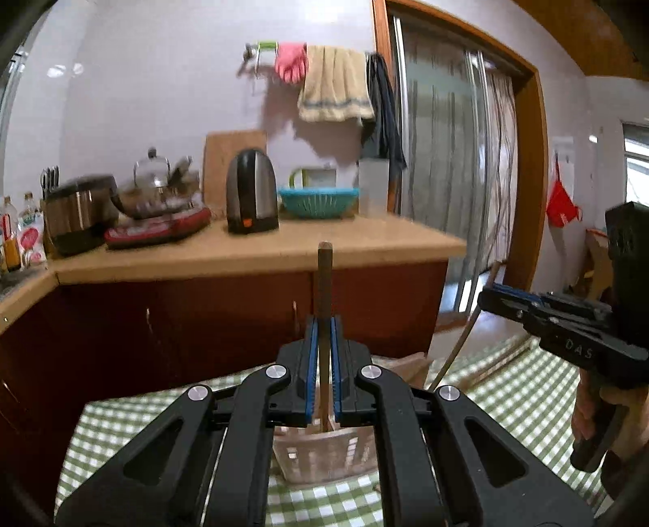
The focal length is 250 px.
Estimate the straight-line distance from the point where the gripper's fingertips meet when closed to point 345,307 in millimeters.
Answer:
452

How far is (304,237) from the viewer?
0.60 m

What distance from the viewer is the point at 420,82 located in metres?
1.18

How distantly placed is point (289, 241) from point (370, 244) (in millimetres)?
185

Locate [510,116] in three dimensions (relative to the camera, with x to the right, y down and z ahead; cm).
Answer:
(151.7, -118.1, 135.3)

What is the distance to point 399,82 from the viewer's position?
3.312 feet

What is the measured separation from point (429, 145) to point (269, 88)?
993 millimetres

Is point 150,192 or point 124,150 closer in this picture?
point 150,192

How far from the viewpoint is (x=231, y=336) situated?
1.770 feet

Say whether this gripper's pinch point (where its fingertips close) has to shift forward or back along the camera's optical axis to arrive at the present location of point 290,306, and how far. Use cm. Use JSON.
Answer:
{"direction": "forward", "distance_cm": 41.7}

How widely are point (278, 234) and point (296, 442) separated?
1.745ft

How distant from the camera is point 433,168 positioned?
137.3 cm

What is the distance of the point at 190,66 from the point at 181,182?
0.67 meters

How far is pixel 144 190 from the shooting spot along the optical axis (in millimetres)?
528

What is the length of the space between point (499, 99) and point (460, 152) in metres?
0.73

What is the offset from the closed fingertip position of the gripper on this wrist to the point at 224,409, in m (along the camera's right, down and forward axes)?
(-0.031, 0.012, -0.066)

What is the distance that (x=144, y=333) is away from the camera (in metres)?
0.49

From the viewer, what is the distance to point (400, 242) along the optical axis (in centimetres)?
56.8

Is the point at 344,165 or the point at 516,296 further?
the point at 344,165

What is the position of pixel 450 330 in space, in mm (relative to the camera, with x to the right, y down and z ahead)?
(857, 470, 1516)

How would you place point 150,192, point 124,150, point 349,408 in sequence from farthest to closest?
1. point 124,150
2. point 150,192
3. point 349,408

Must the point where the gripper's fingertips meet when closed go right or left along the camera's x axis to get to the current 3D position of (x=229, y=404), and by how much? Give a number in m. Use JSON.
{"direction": "left", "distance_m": 0.030}

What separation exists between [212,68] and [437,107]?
4.262 feet

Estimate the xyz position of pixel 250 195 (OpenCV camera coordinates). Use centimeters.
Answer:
(-18.5, -16.5, 59.0)

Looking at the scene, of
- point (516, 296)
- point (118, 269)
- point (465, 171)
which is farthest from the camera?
point (465, 171)

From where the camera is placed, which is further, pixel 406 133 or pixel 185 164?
pixel 406 133

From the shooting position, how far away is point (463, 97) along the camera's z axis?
4.071 feet
